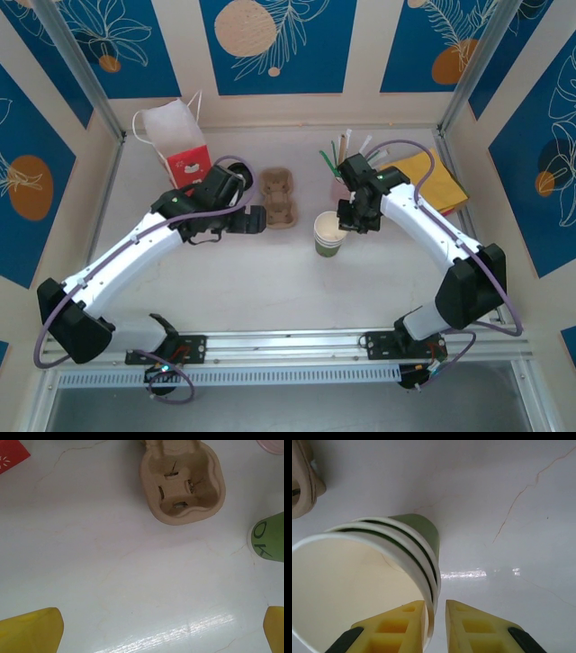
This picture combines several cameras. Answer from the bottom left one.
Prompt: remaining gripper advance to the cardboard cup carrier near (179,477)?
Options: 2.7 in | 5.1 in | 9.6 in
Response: 9.6 in

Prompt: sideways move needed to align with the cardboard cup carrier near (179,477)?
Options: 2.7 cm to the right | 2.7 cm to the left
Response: 2.7 cm to the right

